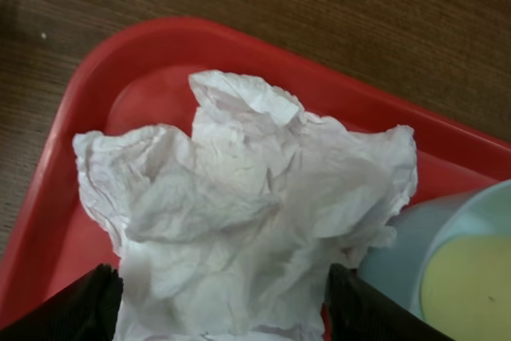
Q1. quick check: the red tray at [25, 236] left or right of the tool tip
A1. The red tray at [25, 236]? left.

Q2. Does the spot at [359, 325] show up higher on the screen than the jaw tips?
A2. No.

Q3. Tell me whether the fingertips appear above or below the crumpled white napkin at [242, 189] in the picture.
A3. The fingertips appear below the crumpled white napkin at [242, 189] in the picture.

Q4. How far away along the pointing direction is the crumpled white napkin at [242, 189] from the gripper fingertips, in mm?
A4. That'd be 28 millimeters.

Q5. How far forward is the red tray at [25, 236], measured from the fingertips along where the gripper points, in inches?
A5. Roughly 0.6 inches.

